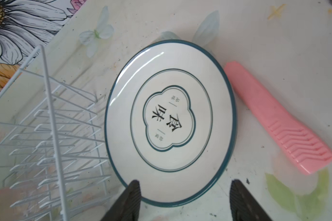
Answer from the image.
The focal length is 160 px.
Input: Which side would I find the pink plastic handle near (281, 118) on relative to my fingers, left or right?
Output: right
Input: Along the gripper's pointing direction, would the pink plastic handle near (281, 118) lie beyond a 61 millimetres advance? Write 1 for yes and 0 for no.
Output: 1
